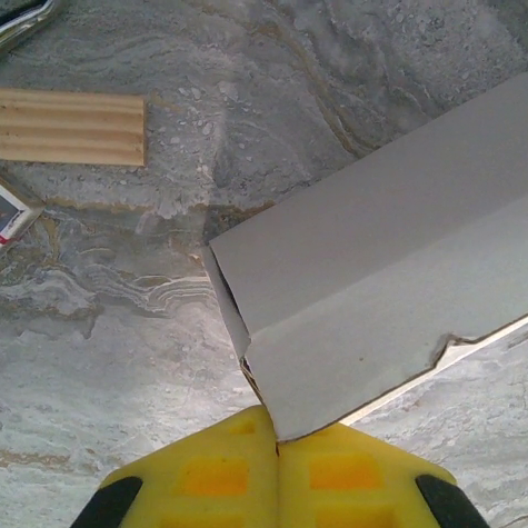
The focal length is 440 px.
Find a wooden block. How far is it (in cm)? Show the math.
Position in the image: (50, 127)
Edges: (67, 163), (71, 93)
Size in the image = sqrt((71 - 67)**2 + (163 - 93)**2) = 70 px
True size ~ 2.9 cm
Distance = focal length * true size / size in the image = 440 * 2.9 / 70 = 18.2 cm
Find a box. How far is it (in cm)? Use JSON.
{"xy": [367, 282], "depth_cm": 9.9}
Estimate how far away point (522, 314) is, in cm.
8.3
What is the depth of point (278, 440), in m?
0.074
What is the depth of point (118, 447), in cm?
22.9
